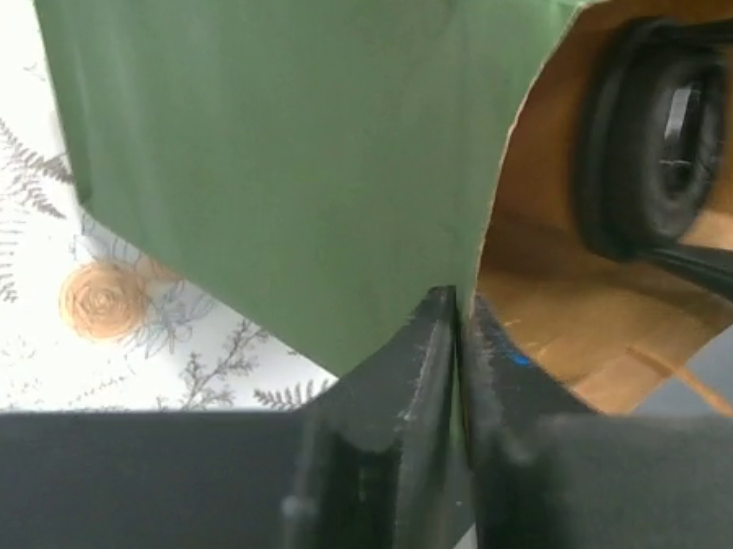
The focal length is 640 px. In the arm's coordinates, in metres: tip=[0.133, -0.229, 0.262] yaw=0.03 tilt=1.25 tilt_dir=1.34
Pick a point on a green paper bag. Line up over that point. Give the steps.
Green paper bag: pixel (289, 124)
Where the gripper would land: (183, 363)
Error right in the picture: about -0.033 m (as if seen from straight overhead; perspective puts the point's pixel right of the landing spot)
Error up in the picture: about 0.049 m
Picture right, in the arm's axes = (cos(yaw), sin(yaw)) = (cos(0.03), sin(0.03)) = (1.000, 0.030)
Picture up, in the arm's axes = (-sin(yaw), cos(yaw)) = (-0.030, 1.000)
Move = error right * picture right + error up * picture up = -0.033 * (1.000, 0.030) + 0.049 * (-0.030, 1.000) = (-0.034, 0.048) m
Goal = tip + move = (0.133, -0.229) + (-0.034, 0.048) = (0.099, -0.181) m
Distance to move = sqrt((-0.034)^2 + 0.048^2) = 0.059 m
Already lined up (within 0.02 m)? 0.059 >= 0.02, so no
